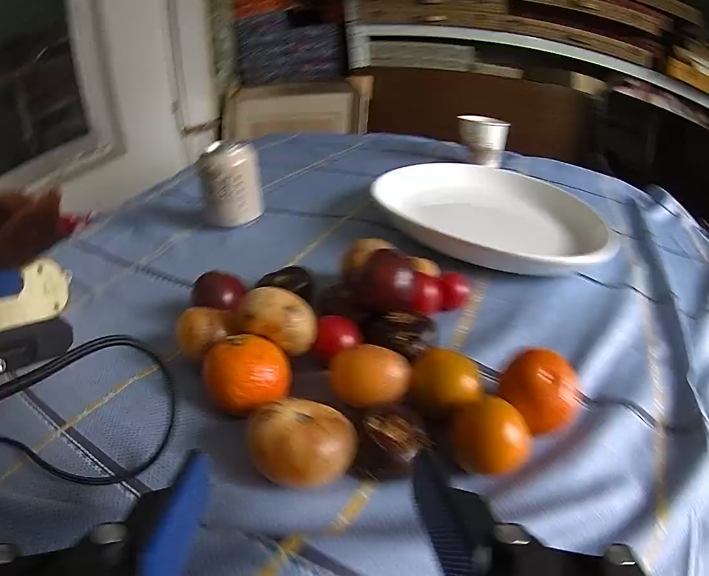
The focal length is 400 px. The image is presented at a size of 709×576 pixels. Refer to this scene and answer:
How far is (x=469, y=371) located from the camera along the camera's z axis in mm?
192

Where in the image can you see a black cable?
(171,399)

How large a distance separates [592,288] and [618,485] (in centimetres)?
20.8

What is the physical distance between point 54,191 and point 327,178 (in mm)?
597

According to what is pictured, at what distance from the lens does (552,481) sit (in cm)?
15.9

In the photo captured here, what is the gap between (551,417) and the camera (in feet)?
0.56

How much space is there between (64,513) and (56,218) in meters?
0.75

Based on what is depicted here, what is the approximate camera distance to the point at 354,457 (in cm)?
17.3

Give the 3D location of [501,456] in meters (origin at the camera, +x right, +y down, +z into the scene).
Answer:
(0.067, 0.071, 0.155)

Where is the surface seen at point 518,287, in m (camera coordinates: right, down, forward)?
(0.138, -0.005, 0.314)

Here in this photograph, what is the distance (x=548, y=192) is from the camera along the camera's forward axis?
450 millimetres

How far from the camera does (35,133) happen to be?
100.3 cm

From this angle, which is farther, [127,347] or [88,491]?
[127,347]

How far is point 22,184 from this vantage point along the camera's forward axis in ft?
3.23

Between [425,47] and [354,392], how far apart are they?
1.52 m

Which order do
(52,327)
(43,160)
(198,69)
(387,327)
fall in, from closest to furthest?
(52,327) → (387,327) → (43,160) → (198,69)

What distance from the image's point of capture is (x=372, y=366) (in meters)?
0.19
